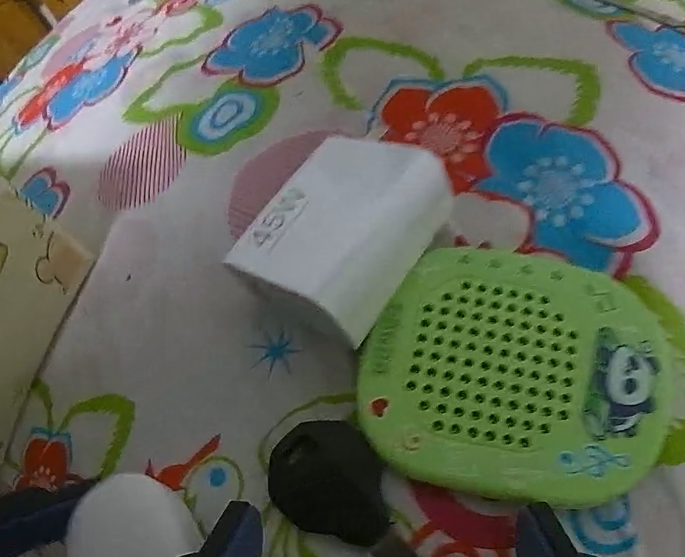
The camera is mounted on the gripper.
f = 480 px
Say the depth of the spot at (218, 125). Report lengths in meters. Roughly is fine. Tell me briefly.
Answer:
The spot at (218, 125) appears at a camera distance of 0.21 m.
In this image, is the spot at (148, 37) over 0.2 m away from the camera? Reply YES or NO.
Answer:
YES
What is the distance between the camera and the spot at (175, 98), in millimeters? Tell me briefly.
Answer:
The range from the camera to the spot at (175, 98) is 232 mm.
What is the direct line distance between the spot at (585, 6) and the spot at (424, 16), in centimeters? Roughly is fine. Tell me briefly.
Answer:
The estimated distance from the spot at (424, 16) to the spot at (585, 6) is 10 cm.
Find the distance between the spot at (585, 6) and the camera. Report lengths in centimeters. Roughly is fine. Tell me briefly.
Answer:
Relative to the camera, the spot at (585, 6) sits at a depth of 22 cm.
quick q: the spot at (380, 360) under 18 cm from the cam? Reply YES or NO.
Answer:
YES
